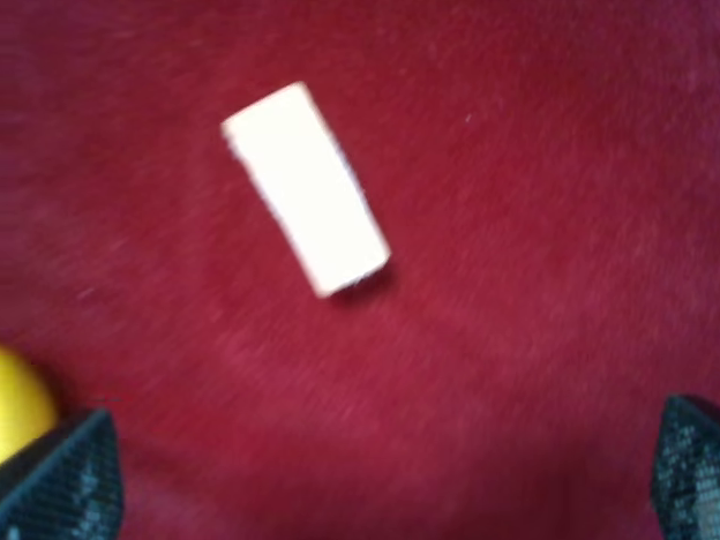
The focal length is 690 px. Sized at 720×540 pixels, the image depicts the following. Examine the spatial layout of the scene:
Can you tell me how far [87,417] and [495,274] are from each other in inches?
7.78

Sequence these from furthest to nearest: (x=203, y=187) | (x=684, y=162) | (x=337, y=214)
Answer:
(x=684, y=162) > (x=203, y=187) > (x=337, y=214)

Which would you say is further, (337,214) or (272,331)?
(272,331)

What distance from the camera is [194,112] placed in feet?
0.812

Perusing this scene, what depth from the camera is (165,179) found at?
0.251 metres

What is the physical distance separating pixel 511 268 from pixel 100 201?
15.9 centimetres

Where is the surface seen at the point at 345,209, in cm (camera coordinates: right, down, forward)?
(-0.5, -2.0, 23.1)

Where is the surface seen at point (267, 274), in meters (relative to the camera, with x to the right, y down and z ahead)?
(-0.035, 0.002, 0.265)

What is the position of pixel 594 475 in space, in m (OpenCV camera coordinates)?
(0.104, 0.091, 0.309)

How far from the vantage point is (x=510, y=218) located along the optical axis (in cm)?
27.7

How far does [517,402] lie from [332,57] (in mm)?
159

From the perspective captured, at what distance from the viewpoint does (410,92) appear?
25.9 cm

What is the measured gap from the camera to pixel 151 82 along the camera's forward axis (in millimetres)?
243

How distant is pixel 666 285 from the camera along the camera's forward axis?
0.967 feet

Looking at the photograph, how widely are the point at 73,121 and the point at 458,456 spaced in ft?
0.653

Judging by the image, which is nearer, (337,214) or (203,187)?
(337,214)

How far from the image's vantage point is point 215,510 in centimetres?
28.3

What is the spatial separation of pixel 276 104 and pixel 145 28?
0.191ft

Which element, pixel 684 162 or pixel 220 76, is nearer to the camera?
pixel 220 76

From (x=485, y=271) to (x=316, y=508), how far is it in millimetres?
120

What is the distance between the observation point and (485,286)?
282 millimetres

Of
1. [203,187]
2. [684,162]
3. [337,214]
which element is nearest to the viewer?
[337,214]

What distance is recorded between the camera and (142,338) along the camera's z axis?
10.35 inches
